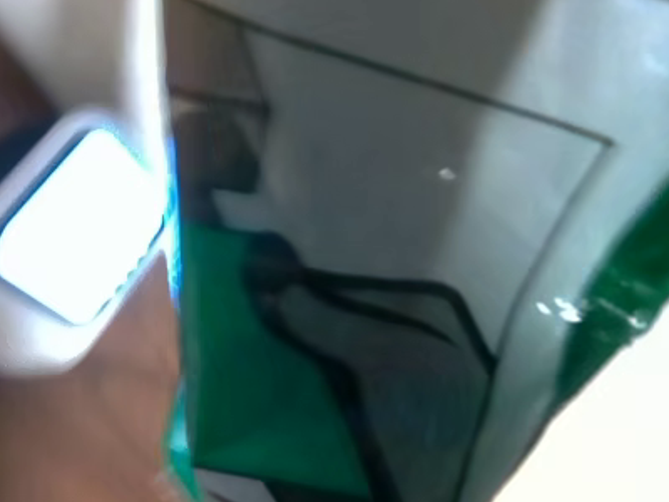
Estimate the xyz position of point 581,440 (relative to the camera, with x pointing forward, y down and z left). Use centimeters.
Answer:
(43.4, 14.9, -19.3)

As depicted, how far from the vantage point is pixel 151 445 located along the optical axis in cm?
40.4

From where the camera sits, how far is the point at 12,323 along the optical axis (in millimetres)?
241

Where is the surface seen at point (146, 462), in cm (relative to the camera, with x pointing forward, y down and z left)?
(39.8, 15.8, 14.0)

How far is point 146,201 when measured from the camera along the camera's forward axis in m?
0.28

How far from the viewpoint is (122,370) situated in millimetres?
379

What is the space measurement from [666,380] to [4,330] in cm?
38.8

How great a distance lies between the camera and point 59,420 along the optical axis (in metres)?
0.33

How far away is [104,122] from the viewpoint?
0.841 feet

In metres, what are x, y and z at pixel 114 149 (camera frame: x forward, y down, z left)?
(0.262, -0.050, 0.109)

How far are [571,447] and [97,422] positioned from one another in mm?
363

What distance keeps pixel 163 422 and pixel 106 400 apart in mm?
62

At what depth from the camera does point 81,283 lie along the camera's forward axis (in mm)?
265

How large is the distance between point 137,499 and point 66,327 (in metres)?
0.19

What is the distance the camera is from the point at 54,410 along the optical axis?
1.081 feet

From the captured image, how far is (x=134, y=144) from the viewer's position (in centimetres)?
27.3
